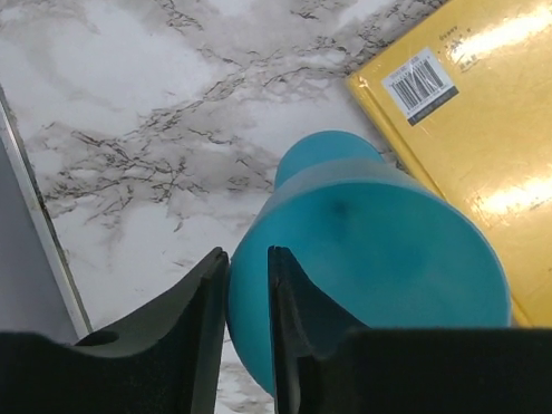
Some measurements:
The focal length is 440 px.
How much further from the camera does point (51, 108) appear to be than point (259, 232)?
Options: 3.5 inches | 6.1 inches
6.1 inches
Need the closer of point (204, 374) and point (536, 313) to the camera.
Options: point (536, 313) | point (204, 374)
point (204, 374)
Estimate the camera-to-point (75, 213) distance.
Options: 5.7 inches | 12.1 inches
12.1 inches
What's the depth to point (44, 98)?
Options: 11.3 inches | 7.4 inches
11.3 inches
